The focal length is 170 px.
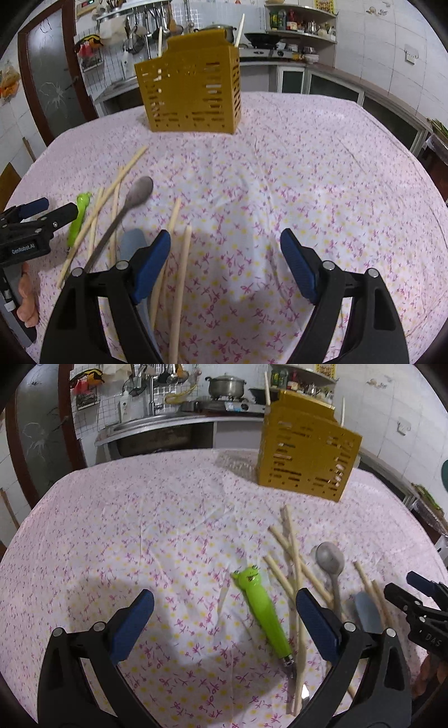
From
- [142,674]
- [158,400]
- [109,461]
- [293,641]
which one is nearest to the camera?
[142,674]

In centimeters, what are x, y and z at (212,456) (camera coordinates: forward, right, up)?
(32.3, -2.4, 17.5)

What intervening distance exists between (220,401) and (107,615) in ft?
3.738

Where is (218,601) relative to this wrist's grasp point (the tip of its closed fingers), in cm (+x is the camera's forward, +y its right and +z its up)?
(0.2, -0.4, -1.2)

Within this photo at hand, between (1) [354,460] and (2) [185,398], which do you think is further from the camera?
(2) [185,398]

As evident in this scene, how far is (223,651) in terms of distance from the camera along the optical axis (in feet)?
0.347

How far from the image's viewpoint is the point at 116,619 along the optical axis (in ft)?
0.226

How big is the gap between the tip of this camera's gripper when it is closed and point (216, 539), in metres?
0.059

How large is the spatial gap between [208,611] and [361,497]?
0.386 m

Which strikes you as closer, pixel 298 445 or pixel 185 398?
pixel 298 445

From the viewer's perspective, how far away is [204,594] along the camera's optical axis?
13.6 cm

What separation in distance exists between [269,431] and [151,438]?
0.773 metres

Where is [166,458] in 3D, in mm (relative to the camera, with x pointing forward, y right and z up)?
(315, -119, 174)

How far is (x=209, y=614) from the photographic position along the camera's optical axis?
4.90 inches

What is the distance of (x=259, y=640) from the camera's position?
112 millimetres

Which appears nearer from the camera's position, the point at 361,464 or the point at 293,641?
the point at 293,641

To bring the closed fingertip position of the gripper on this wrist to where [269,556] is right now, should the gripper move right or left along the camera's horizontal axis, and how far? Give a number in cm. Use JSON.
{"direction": "right", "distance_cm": 4.5}

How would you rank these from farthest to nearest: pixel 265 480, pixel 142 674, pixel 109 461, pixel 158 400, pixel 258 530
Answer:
1. pixel 158 400
2. pixel 109 461
3. pixel 265 480
4. pixel 258 530
5. pixel 142 674

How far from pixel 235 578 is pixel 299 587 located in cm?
5.7

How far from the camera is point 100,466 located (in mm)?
308

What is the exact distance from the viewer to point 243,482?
0.843 feet

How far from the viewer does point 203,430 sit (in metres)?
0.831

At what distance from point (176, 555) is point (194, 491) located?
0.362 ft

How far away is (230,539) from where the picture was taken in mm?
176

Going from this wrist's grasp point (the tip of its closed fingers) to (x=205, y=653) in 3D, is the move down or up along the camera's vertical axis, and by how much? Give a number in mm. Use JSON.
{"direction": "down", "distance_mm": 44}

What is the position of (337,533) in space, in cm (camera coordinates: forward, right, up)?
(19.6, 15.3, 1.3)

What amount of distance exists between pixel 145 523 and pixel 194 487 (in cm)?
9.2
